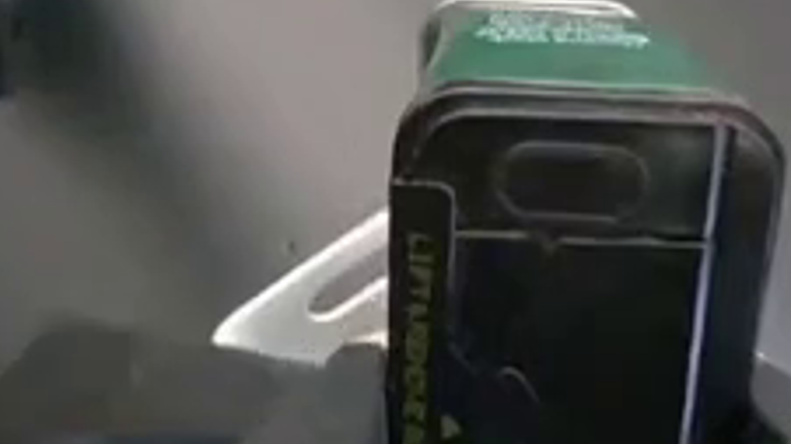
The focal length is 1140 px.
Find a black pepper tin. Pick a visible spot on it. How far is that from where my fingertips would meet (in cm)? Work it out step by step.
Where the fingertips would meet: at (546, 397), depth ≈ 10.9 cm
Black pepper tin: at (572, 393), depth ≈ 8.8 cm
Forward = object depth - fingertip depth = 8.8 - 10.9 = -2.1 cm
Right of the fingertips ≈ 0.0 cm
Down from the fingertips ≈ -0.4 cm
Straight-line distance = √(forward² + right² + down²) = √((-2.1)² + 0.0² + (-0.4)²) = 2.1 cm
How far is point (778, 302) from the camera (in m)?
0.413
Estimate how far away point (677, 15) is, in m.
0.483
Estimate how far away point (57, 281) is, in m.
0.476
